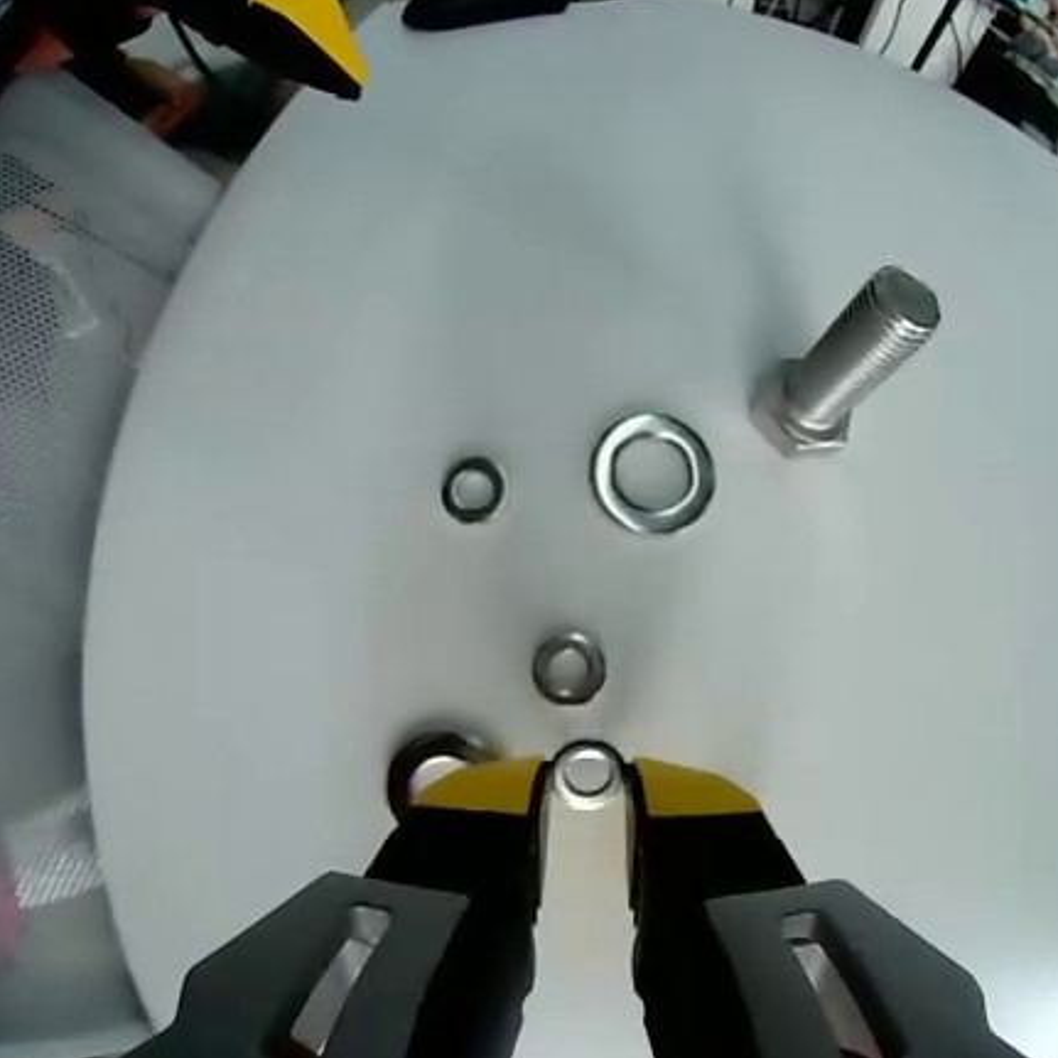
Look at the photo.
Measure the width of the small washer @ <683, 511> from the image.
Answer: 34 mm
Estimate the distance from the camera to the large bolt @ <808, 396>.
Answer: 126 mm
